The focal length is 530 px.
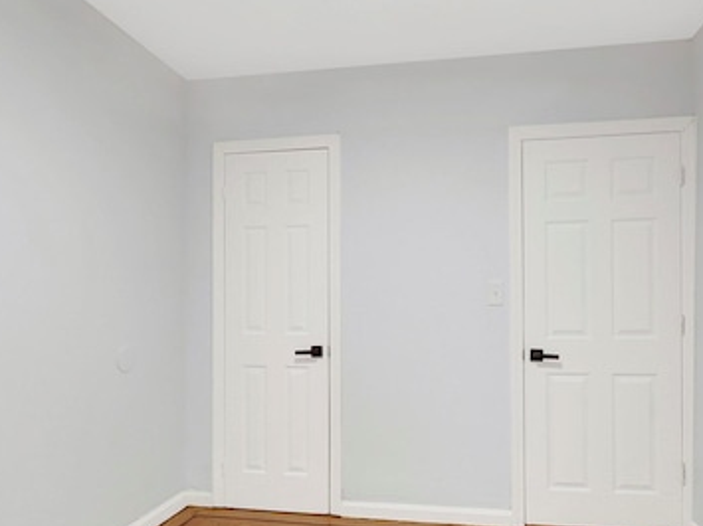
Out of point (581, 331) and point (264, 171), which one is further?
point (264, 171)

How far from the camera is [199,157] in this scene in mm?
3388

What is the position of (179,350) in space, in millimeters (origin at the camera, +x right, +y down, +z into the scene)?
(-1009, 539, 3243)

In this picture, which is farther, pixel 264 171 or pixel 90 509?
pixel 264 171

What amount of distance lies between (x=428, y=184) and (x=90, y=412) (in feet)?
6.74

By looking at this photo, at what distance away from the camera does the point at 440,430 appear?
2891 mm

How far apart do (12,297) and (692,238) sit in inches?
122

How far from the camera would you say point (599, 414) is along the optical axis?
269 cm

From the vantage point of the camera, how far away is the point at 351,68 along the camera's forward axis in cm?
318

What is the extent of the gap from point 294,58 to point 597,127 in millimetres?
1696

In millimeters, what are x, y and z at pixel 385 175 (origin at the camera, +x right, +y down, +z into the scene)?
(209, -491, 3088)

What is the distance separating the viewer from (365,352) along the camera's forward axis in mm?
3037

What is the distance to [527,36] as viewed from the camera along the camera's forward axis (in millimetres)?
2767

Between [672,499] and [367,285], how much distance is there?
2.01 m

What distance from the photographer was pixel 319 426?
3062 mm

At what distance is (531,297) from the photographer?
282cm

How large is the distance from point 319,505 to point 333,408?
58 cm

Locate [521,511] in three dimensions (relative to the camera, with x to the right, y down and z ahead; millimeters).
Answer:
(939, 1363, 2727)

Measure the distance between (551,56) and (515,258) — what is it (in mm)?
1106

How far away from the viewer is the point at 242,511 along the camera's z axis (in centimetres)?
310

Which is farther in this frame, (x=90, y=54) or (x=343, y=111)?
(x=343, y=111)
